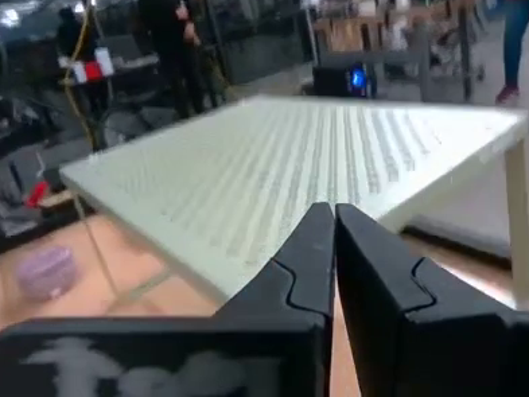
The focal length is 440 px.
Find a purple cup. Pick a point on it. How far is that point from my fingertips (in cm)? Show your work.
Where the fingertips would meet: at (341, 226), depth: about 10.9 cm
Purple cup: at (46, 268), depth: about 46.4 cm
Forward = object depth - fingertip depth = 46.4 - 10.9 = 35.5 cm
Right of the fingertips: about -28.0 cm
Down from the fingertips: about 10.6 cm
Straight-line distance = sqrt(forward^2 + right^2 + down^2) = sqrt(35.5^2 + (-28.0)^2 + 10.6^2) = 46.4 cm
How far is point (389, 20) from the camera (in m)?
3.230
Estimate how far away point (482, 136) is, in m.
0.265
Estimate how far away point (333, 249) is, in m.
0.080
